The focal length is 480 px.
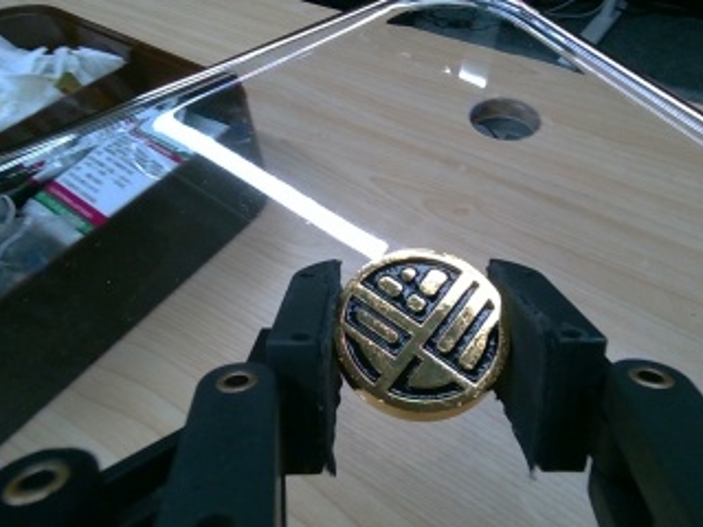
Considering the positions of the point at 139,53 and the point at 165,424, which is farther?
the point at 139,53

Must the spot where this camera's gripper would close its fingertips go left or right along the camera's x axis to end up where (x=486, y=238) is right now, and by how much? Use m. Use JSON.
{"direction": "right", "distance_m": 0.063}

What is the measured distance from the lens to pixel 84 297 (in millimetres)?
218

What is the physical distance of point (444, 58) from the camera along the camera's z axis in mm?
392

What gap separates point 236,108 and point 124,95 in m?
0.109

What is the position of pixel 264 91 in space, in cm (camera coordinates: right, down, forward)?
(-6.8, -13.6, 37.9)

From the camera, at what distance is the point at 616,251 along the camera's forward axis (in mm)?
257

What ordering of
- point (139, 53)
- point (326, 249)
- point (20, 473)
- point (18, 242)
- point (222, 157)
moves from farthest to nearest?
point (139, 53) > point (326, 249) > point (222, 157) > point (18, 242) > point (20, 473)

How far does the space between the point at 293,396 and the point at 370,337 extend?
0.022 metres

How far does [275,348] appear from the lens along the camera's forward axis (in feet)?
0.235

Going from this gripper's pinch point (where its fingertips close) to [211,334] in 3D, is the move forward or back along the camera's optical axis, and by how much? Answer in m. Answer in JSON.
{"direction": "forward", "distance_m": 0.133}

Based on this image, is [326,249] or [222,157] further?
[326,249]

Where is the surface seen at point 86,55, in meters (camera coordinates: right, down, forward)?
(-0.179, -0.141, 0.330)

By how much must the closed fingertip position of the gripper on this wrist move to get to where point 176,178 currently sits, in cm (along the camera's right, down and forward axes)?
(-9.7, -4.7, 11.9)

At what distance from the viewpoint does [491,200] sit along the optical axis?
0.943ft

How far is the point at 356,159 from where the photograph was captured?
320 mm

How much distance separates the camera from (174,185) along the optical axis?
232 mm

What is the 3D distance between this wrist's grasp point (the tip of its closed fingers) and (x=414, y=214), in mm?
179

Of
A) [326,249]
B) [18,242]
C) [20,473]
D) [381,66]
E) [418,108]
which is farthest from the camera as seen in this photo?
[381,66]

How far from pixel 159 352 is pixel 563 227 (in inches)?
9.02

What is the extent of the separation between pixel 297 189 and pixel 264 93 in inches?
4.59

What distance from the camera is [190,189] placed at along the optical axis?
0.791ft

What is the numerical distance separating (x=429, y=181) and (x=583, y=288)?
11.3cm

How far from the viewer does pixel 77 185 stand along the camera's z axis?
246 millimetres

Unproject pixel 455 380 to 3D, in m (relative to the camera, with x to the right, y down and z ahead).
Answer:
(0.018, 0.021, 0.083)

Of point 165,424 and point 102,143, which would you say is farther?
point 102,143

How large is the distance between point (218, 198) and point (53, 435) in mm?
135
